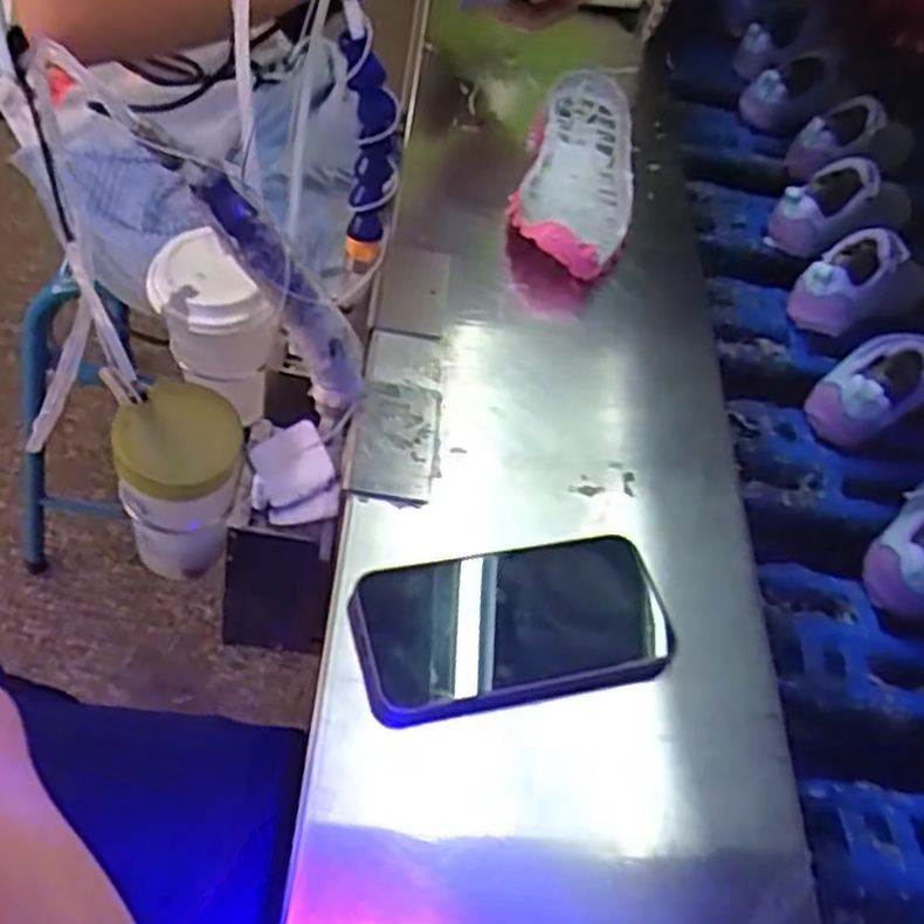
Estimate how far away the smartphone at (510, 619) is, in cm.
46.7
